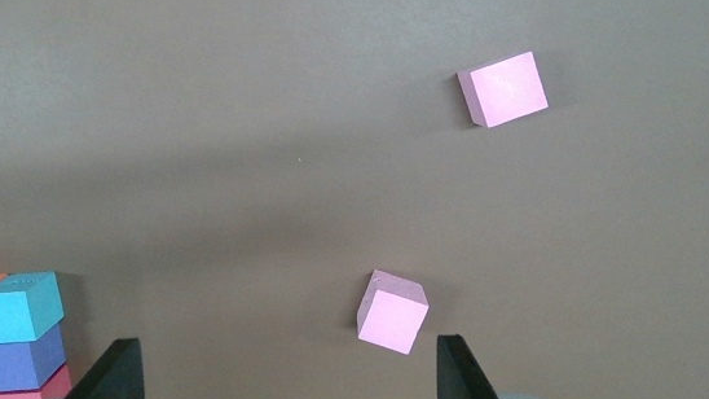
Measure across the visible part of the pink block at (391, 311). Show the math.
Actual span ≈ 7.7 cm
Opposite edges: (379, 345), (404, 279)
Span in the image = √((404 − 379)² + (345 − 279)²) = 71 px
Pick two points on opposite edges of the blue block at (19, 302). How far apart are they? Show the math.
Actual span ≈ 8.4 cm
Opposite edges: (13, 274), (28, 341)
Span in the image = √((28 − 13)² + (341 − 274)²) = 69 px
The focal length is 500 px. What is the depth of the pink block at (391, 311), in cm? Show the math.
Depth = focal length × actual span ÷ span in the image = 500 × 7.7 ÷ 71 = 54.2 cm
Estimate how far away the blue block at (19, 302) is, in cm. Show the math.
Depth = focal length × actual span ÷ span in the image = 500 × 8.4 ÷ 69 = 60.9 cm
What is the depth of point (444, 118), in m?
0.559
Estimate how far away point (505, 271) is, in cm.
58.5
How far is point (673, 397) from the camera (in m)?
0.602
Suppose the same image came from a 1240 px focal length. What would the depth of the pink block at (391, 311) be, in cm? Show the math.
Depth = focal length × actual span ÷ span in the image = 1240 × 7.7 ÷ 71 = 134.5 cm
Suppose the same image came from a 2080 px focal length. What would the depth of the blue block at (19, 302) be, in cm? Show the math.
Depth = focal length × actual span ÷ span in the image = 2080 × 8.4 ÷ 69 = 253.2 cm
